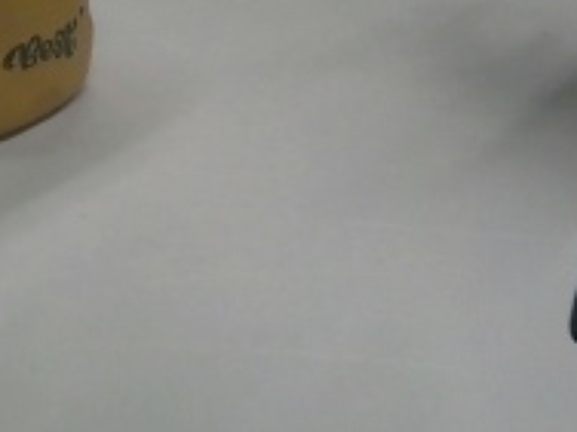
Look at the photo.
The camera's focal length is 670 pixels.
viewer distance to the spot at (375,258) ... 22.6 cm.
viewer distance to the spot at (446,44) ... 36.3 cm.
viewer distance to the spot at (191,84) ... 28.4 cm.
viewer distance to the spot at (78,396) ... 16.2 cm.
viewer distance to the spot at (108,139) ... 24.2 cm.
